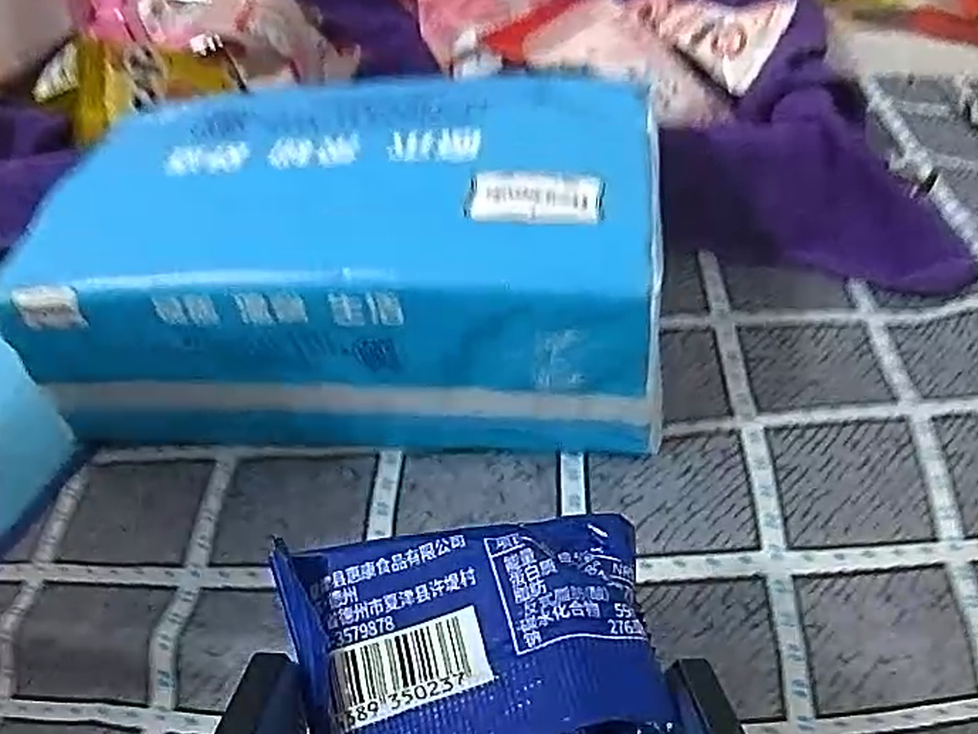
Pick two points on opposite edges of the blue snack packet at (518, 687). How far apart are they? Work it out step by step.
Physical size: about 4.6 cm
Endpoints: (310, 729), (656, 660)
Size in pixels = sqrt((656 - 310)^2 + (729 - 660)^2) = 353 px
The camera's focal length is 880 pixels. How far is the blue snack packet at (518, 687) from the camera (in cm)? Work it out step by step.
Depth = focal length * physical size / size in pixels = 880 * 4.6 / 353 = 11.5 cm
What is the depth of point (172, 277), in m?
0.174
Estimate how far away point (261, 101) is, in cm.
21.5
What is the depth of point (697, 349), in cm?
22.2
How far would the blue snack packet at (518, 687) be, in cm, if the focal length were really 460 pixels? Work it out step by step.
Depth = focal length * physical size / size in pixels = 460 * 4.6 / 353 = 6.0 cm
